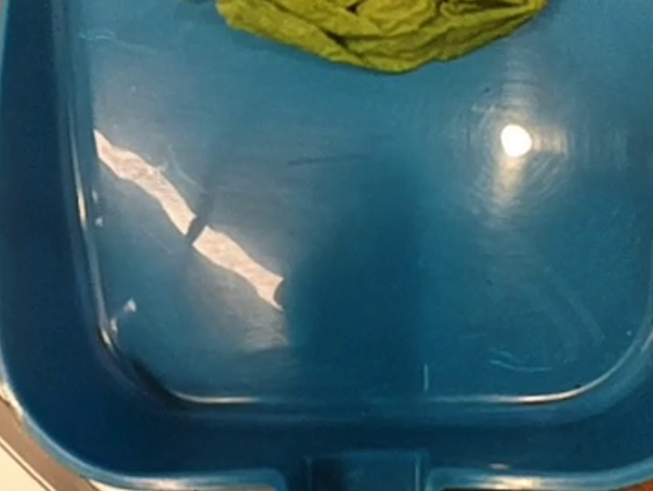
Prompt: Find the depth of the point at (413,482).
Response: 2.9 in.

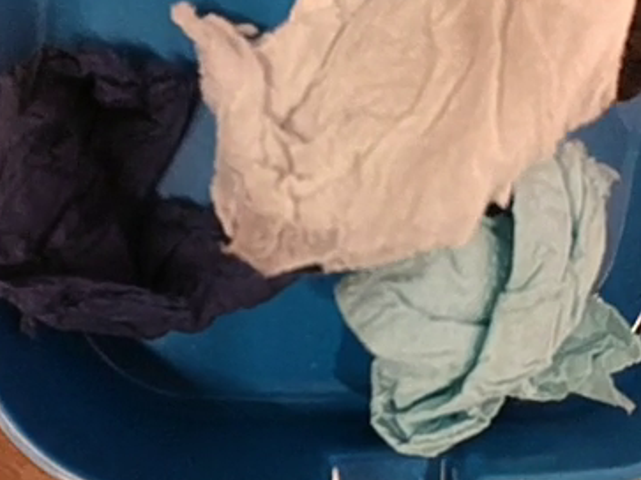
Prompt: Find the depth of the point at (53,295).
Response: 2.8 in.

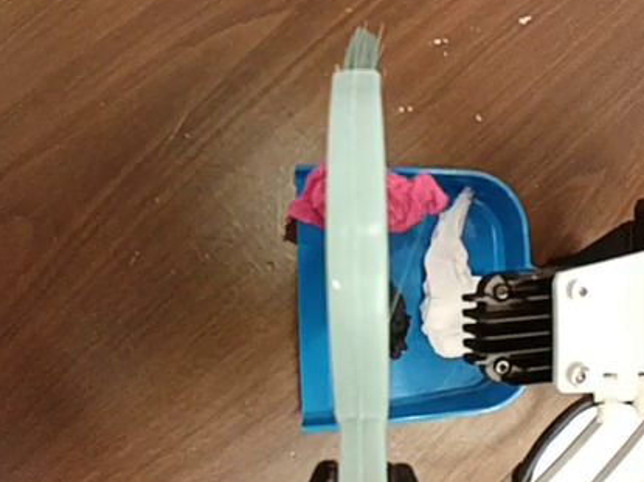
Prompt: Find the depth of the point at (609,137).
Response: 10.8 in.

